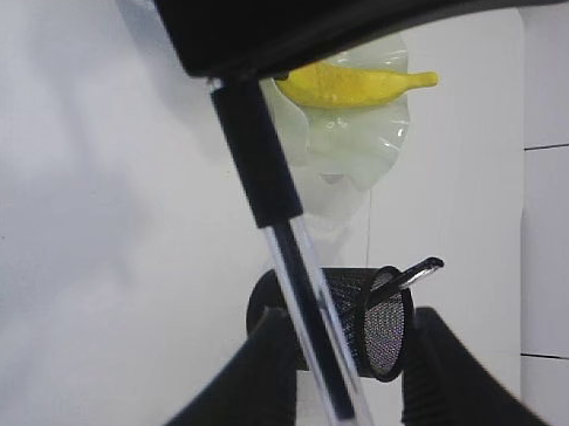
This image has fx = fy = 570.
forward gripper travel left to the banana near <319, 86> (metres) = 0.365
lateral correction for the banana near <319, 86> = left
